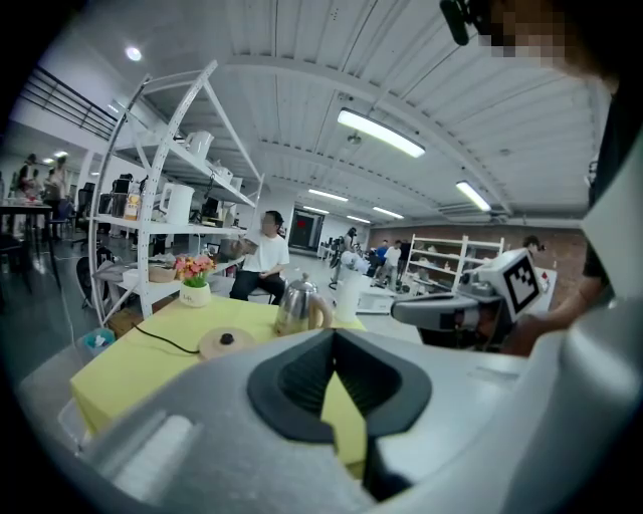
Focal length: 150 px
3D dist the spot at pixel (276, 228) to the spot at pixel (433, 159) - 2.78 metres
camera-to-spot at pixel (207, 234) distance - 1.65 metres
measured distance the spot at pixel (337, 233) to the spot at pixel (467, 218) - 4.08 metres
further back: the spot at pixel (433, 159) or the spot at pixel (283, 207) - the spot at pixel (283, 207)
